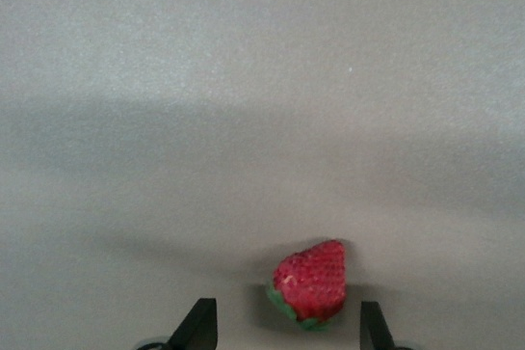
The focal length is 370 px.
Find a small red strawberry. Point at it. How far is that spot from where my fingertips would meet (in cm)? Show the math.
Where the fingertips would meet: pixel (287, 331), depth: about 16.4 cm
Small red strawberry: pixel (311, 282), depth: about 14.0 cm
Forward = object depth - fingertip depth = 14.0 - 16.4 = -2.4 cm
Right of the fingertips: about 1.0 cm
Down from the fingertips: about -2.8 cm
Distance = sqrt(forward^2 + right^2 + down^2) = sqrt((-2.4)^2 + 1.0^2 + (-2.8)^2) = 3.8 cm
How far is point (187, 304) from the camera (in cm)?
17.5
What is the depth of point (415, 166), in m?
0.152
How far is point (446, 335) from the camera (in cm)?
16.4
